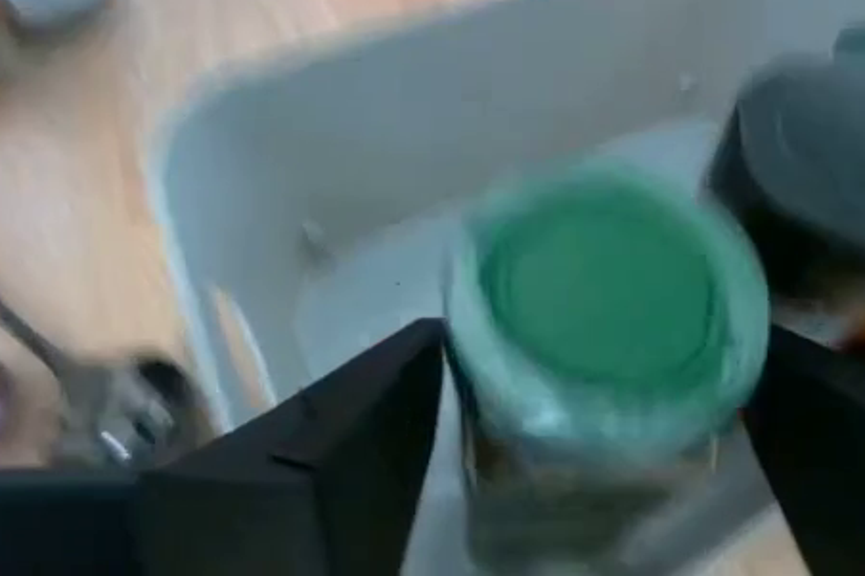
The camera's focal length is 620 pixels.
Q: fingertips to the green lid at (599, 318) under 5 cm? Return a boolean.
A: true
